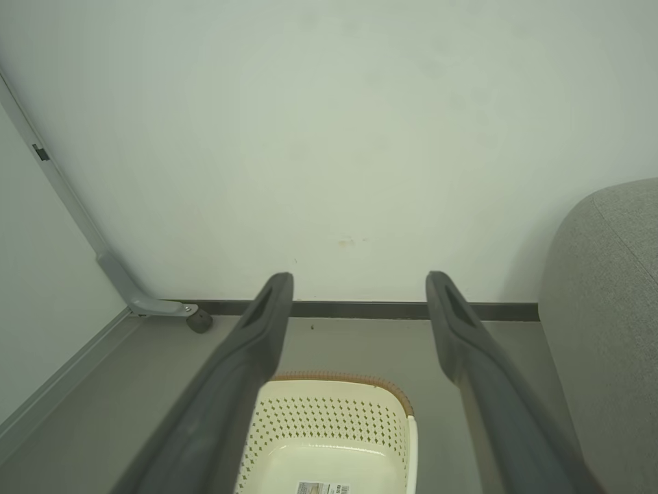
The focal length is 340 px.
Of the two, the surface at <509, 175> and the surface at <118, 38>, which one is farther back?
The surface at <118, 38>
which is deeper the surface at <548, 89> or the surface at <74, 436>
The surface at <74, 436>
What's the camera depth reading for the surface at <70, 255>, in millimeters?
855 mm
depth from camera for the surface at <122, 455>
(Unit: millimeters)
636 mm
Need depth of the surface at <638, 94> from the camera. (Unit: millimeters)
416 mm
Estimate, in the real 3D scene, the distance from the surface at <70, 255> to the surface at <548, 89>. (Unit: millimeters)
1020 mm
what is distance between the surface at <122, 455> and the surface at <638, 94>
(Unit: millimeters)
1023 mm
